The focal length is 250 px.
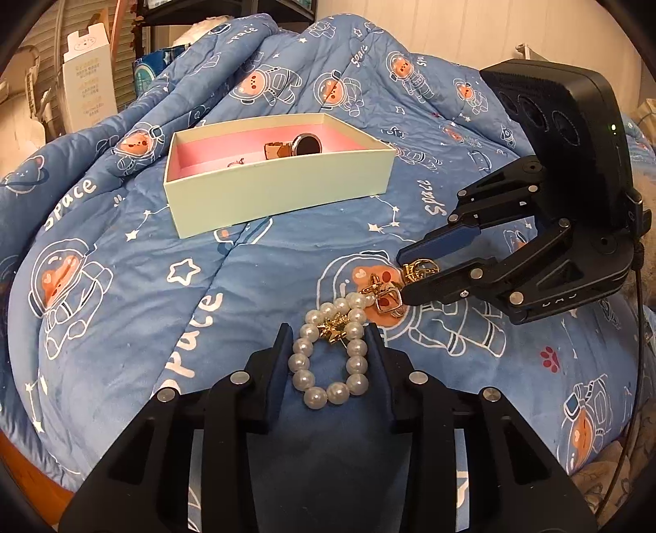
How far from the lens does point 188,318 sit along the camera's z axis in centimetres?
12.2

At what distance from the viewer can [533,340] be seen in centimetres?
12.3

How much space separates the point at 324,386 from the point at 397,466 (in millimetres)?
51

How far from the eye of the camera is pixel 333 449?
83mm

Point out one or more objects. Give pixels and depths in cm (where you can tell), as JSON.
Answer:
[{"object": "quilt", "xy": [122, 287], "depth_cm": 12.2}, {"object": "pale green box", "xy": [279, 197], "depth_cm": 19.0}, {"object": "white pearl bracelet", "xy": [328, 361]}, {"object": "white carton", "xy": [88, 92]}]

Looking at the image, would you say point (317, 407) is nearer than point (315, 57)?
Yes

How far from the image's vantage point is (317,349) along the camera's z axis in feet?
0.40

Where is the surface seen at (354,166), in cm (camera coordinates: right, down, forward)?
(2.4, -8.4, 20.4)

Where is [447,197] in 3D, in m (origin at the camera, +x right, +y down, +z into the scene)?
(0.136, -0.077, 0.255)

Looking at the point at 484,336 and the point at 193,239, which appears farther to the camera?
the point at 193,239

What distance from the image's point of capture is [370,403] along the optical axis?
10.0 centimetres

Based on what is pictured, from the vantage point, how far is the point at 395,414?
65 mm

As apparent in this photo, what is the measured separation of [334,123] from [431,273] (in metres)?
0.23

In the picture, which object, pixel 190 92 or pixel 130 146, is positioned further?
pixel 190 92

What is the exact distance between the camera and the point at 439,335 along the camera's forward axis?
12.9 centimetres

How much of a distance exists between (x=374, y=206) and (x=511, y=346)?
6.48 inches

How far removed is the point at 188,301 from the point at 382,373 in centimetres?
11.2

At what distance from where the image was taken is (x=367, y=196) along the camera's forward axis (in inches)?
9.30
